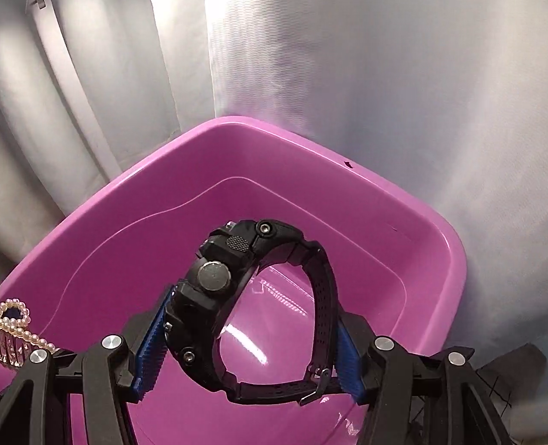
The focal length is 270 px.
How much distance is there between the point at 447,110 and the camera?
0.16 metres

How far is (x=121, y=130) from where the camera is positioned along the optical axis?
0.36 metres

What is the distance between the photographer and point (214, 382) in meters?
0.08

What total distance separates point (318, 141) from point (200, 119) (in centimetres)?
21.0

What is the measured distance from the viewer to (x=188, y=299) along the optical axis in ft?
0.23

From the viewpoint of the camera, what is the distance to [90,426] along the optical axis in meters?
0.03

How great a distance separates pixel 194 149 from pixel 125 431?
0.23 m

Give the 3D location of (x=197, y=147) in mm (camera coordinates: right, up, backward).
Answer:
(-69, 70, -230)

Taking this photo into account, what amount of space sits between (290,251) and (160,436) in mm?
291

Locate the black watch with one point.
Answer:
(242, 297)

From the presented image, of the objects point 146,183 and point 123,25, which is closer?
point 146,183

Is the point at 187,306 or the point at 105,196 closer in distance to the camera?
the point at 187,306

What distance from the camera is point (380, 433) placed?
41 mm

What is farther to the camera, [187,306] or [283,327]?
[283,327]

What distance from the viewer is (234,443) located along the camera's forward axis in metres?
0.21

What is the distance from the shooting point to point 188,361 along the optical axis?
0.238 ft

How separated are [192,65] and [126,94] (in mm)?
127

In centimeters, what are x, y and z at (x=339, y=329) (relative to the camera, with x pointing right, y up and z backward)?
(2.4, -3.8, -8.8)
